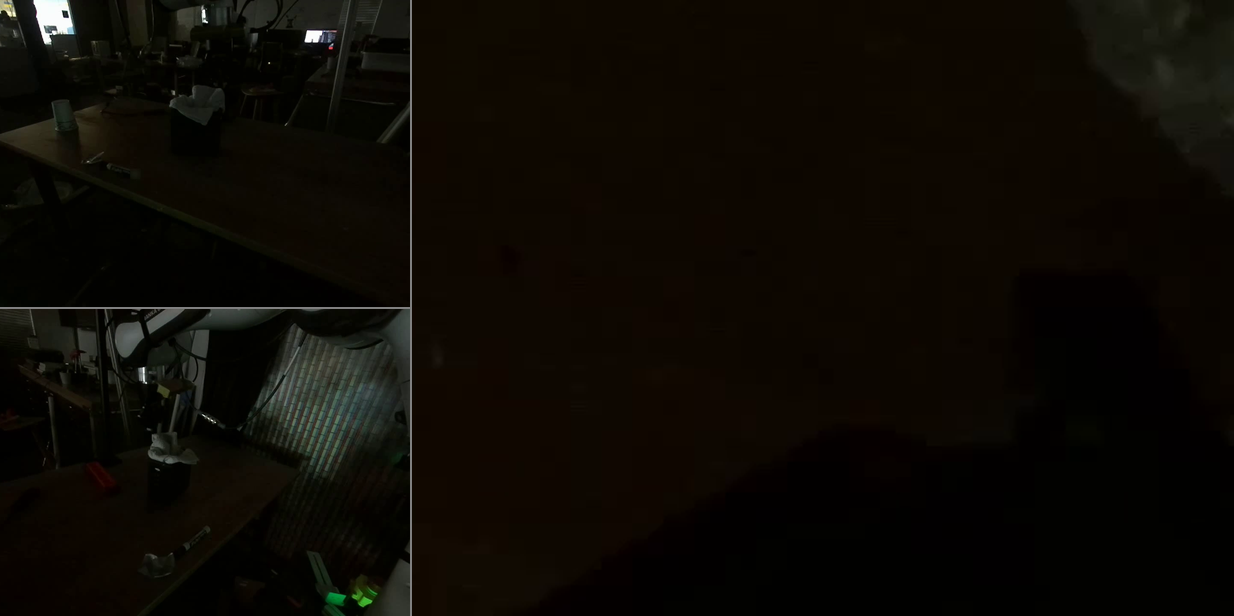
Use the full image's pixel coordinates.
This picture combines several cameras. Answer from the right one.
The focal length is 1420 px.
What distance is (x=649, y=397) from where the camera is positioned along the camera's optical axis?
343 mm

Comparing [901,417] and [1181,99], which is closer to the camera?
[1181,99]

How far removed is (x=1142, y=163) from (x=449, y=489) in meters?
0.187

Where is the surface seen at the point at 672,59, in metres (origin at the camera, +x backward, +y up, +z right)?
(-0.309, 0.055, -0.033)

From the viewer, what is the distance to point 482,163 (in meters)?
0.324

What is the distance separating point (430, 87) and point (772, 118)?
78 mm

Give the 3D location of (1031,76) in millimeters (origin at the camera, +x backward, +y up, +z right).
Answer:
(-302, 50, 45)

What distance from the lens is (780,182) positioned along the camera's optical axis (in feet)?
1.042

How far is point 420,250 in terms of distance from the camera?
0.334 meters

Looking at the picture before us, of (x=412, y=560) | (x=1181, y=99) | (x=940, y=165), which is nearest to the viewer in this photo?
(x=1181, y=99)

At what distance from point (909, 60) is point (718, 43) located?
0.042 meters

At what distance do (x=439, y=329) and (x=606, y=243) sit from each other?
48 millimetres

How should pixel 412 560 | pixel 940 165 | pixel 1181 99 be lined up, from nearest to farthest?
pixel 1181 99, pixel 940 165, pixel 412 560

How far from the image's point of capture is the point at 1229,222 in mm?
312

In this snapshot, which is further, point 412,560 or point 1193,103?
point 412,560

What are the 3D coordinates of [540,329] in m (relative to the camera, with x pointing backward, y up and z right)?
(-0.339, -0.005, -0.067)

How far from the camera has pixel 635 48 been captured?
1.013ft

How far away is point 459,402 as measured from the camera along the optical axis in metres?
0.350

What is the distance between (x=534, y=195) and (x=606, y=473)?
7.3cm

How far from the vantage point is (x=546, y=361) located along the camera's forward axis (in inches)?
13.48

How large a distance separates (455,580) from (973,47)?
191 millimetres

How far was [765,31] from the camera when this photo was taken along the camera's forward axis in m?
0.304
